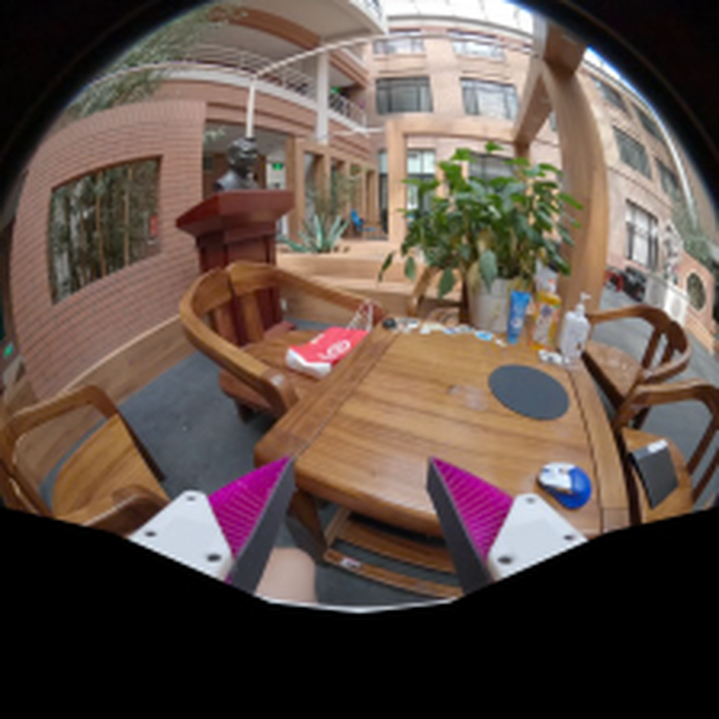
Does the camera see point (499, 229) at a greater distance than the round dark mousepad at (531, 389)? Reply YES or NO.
YES
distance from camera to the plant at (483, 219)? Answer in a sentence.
The depth of the plant at (483, 219) is 38.6 inches.
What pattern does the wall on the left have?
It has a pattern of reddish bricks in rows.
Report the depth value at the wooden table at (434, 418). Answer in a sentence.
Along the camera's viewing axis, the wooden table at (434, 418) is 19.7 inches out.
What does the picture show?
A gripper with two magenta-and-dark fingers reaches toward a wooden table surrounded by wooden chairs in a courtyard-like space.
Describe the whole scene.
A wooden table with bottles, a dark round mat and a few small items stands among wooden armchairs, with a large leafy potted plant behind it. A dark bust sits on a reddish-brown pedestal near a brick wall with a window. Multi-storey building walls with windows and railings rise in the background.
